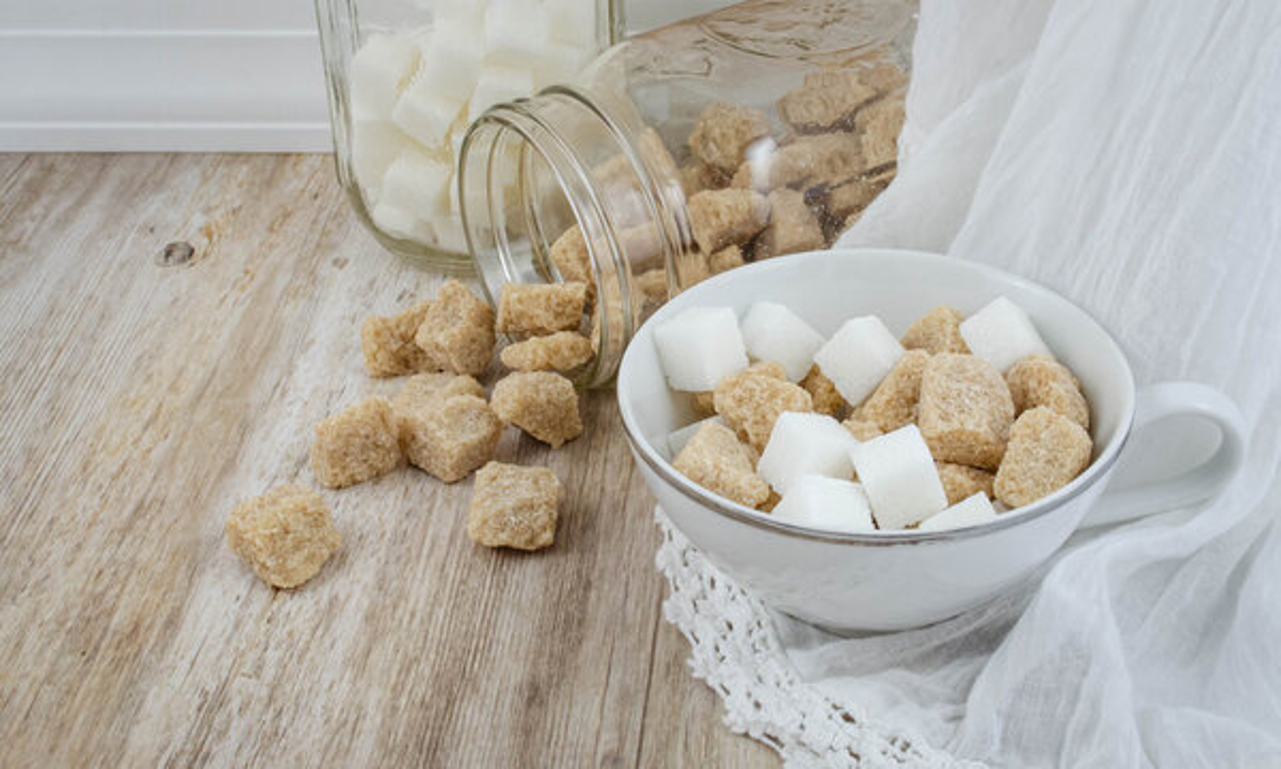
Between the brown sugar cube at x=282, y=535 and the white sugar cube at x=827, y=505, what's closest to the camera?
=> the white sugar cube
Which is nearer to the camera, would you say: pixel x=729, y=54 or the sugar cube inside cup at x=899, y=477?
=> the sugar cube inside cup at x=899, y=477
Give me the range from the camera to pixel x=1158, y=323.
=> 42.6 cm
